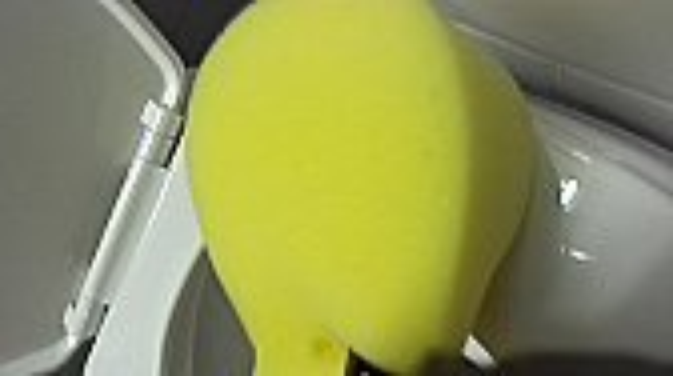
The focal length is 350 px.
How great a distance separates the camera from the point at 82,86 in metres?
0.238

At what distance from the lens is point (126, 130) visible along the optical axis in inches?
10.53

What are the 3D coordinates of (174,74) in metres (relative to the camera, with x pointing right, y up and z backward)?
(-0.115, 0.089, -0.263)

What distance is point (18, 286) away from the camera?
0.268 m

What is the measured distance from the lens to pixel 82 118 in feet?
0.810

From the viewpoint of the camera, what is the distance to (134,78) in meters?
0.253

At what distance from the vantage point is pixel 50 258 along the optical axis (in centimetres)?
27.4

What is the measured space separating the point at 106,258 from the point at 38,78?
0.143 metres

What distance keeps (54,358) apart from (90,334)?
0.112 ft

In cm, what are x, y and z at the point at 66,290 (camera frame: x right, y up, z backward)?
(-21.8, -8.3, -29.0)

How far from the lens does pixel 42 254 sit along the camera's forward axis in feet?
0.886

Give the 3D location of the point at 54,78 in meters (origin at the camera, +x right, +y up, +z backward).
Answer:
(-0.178, 0.074, -0.227)

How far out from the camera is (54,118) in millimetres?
237

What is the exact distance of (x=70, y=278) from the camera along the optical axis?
0.290 meters

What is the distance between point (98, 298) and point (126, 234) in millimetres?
62
